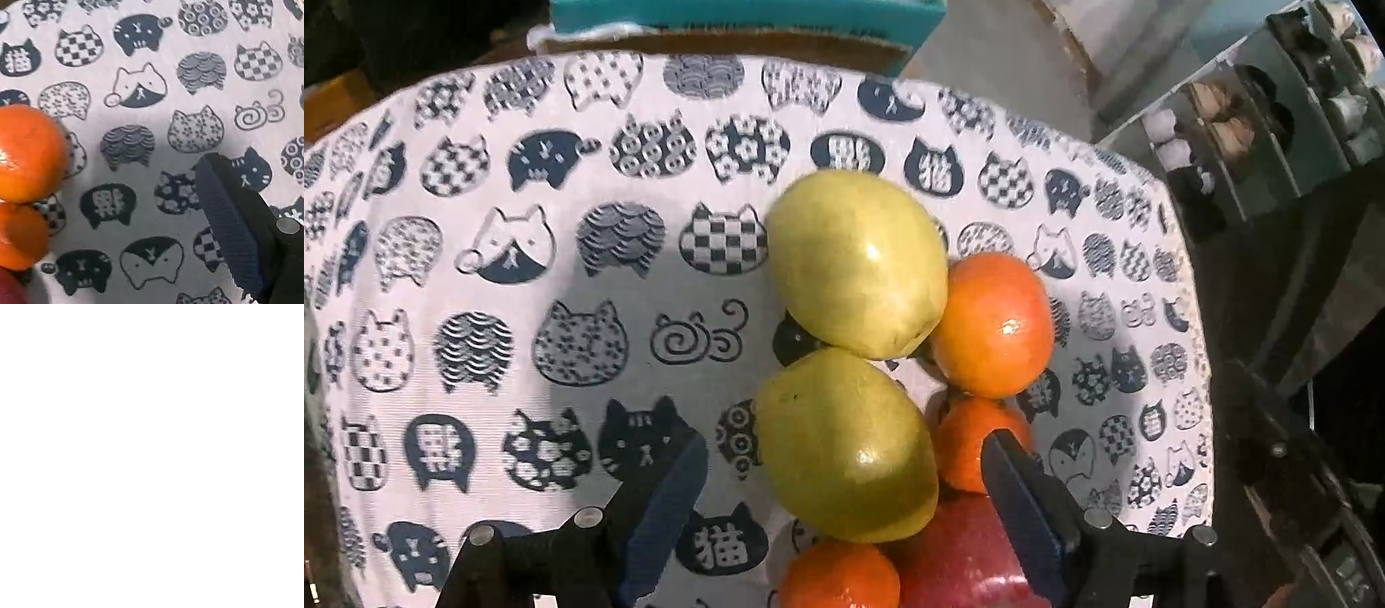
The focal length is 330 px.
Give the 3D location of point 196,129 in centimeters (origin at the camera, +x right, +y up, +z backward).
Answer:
(3.3, 1.6, -25.0)

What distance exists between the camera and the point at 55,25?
0.257m

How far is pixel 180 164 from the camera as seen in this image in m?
0.244

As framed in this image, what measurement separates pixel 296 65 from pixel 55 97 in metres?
0.198

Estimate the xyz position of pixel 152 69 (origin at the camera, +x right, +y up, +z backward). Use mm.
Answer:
(1, 66, -261)

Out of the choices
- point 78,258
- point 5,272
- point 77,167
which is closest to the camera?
point 5,272

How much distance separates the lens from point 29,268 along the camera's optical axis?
0.722 feet

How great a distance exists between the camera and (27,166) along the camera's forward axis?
19.6cm

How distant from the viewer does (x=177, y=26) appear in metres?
0.257

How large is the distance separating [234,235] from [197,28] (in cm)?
20.8

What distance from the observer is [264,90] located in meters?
0.251

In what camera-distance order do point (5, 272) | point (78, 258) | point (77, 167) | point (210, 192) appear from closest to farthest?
point (210, 192) < point (5, 272) < point (78, 258) < point (77, 167)

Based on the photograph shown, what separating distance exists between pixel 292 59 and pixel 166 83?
0.108m

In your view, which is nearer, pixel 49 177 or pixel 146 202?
pixel 49 177

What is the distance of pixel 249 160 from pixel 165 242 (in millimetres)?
82

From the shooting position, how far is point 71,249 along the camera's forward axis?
22.6 centimetres

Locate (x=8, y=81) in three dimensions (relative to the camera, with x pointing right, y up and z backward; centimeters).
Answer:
(-11.9, 5.6, -25.6)

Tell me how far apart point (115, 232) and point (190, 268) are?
0.058 metres

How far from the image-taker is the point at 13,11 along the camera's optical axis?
0.258 metres

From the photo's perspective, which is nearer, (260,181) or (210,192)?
(210,192)

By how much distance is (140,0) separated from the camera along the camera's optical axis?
0.258m

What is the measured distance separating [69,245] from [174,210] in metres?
0.076

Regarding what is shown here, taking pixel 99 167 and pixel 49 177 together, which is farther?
pixel 99 167
